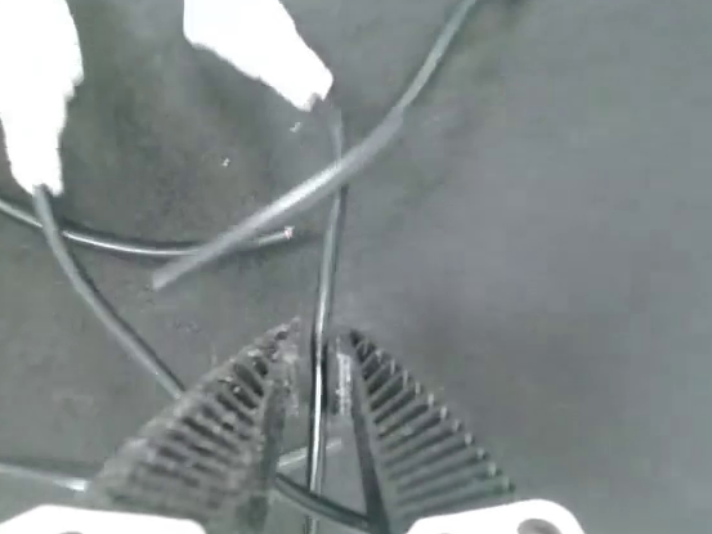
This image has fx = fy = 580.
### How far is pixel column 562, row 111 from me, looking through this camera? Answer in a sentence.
The camera's distance to pixel column 562, row 111 comes out to 7.4 in.

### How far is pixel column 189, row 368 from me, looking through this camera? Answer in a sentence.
The camera's distance to pixel column 189, row 368 comes out to 7.6 in.

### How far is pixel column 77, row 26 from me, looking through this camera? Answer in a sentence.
The camera's distance to pixel column 77, row 26 comes out to 6.3 in.

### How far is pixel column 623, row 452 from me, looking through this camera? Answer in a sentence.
The camera's distance to pixel column 623, row 452 comes out to 9.0 in.

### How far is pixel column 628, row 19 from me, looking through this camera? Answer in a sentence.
The camera's distance to pixel column 628, row 19 comes out to 7.2 in.

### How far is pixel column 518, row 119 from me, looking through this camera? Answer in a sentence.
The camera's distance to pixel column 518, row 119 comes out to 7.3 in.

